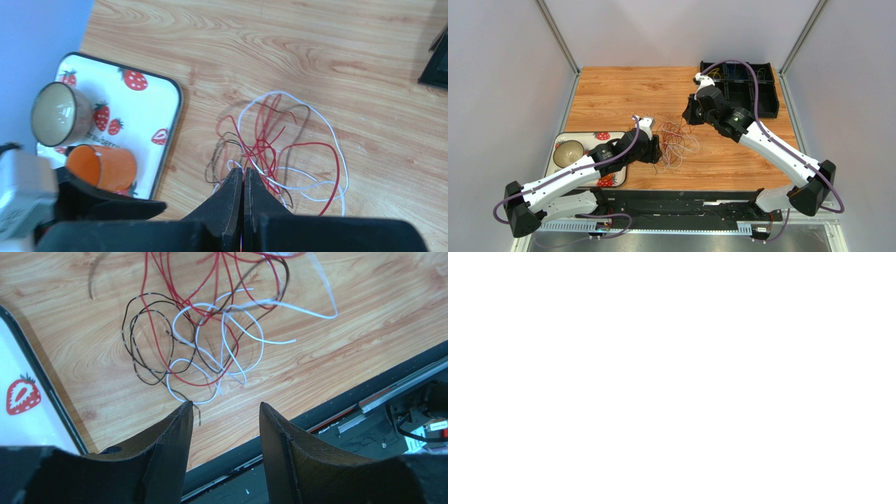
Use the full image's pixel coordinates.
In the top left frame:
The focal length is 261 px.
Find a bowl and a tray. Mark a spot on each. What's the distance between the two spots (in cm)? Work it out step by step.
Bowl: pixel (55, 114), depth ≈ 54.6 cm
Tray: pixel (178, 100), depth ≈ 46.2 cm
Offset in the image plane ≈ 28.3 cm
Depth offset = 54.6 - 46.2 = 8.4 cm
Distance = sqrt(offset in the image plane^2 + depth offset^2) = sqrt(28.3^2 + 8.4^2) = 29.5 cm
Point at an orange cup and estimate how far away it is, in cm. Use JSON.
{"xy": [105, 166], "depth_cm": 42.8}
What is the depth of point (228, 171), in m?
0.43
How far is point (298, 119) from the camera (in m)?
0.40
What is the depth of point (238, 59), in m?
0.44
